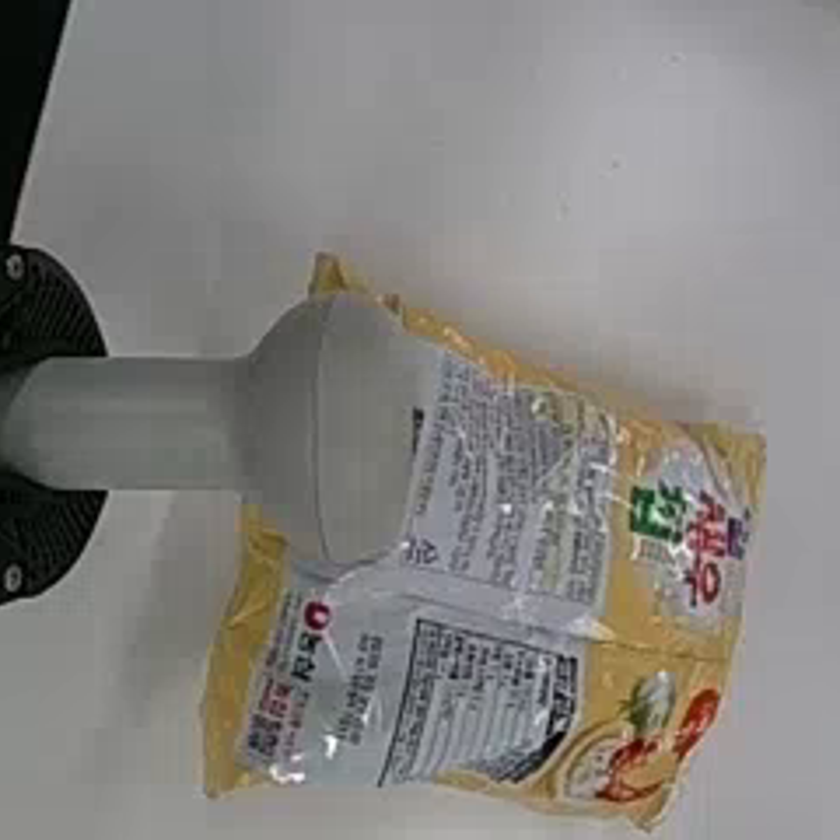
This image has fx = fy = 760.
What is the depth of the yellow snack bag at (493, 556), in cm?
27.4
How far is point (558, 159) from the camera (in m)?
0.338
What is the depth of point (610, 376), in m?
0.354
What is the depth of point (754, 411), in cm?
39.0
